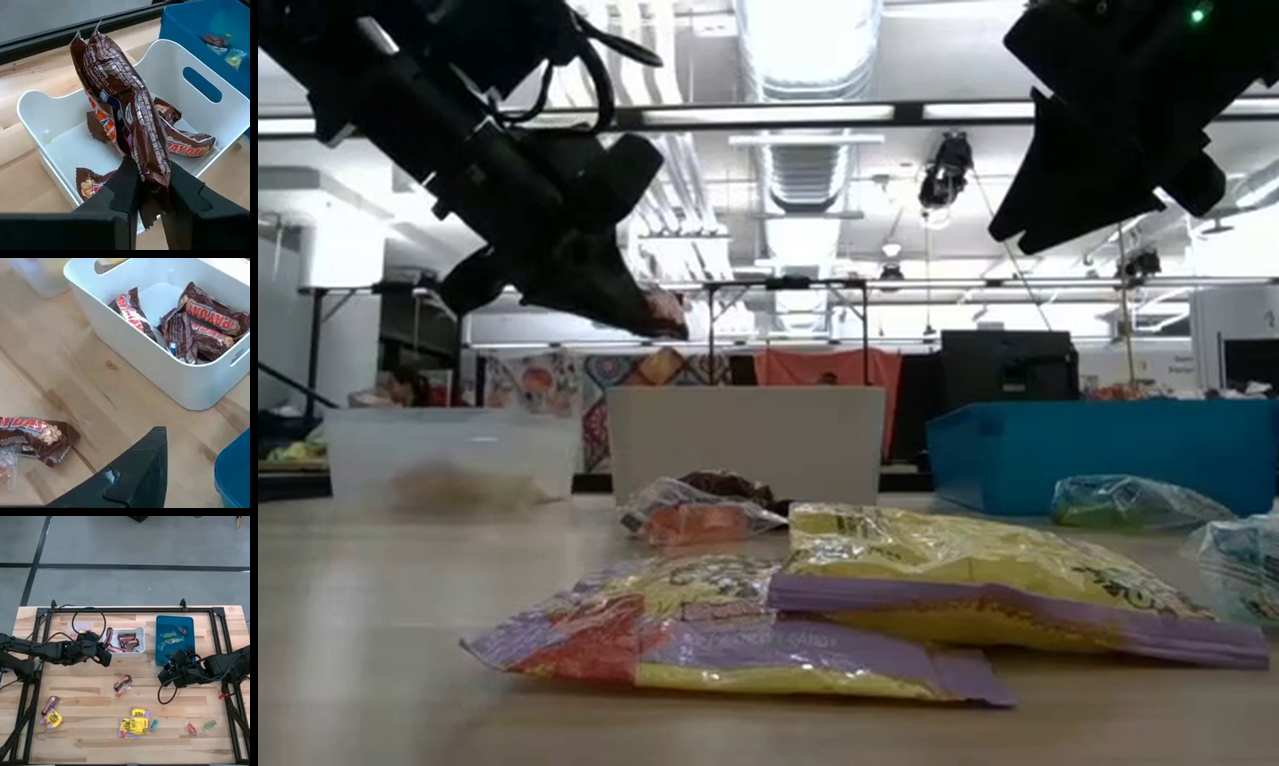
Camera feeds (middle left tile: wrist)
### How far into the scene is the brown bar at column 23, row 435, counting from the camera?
Around 28.7 cm.

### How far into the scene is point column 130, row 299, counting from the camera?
Around 36.3 cm.

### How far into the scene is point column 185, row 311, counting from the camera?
Around 34.1 cm.

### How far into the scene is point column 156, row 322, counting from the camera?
Around 36.7 cm.

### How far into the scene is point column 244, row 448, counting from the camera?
Around 21.6 cm.

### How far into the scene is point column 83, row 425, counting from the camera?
Around 30.7 cm.

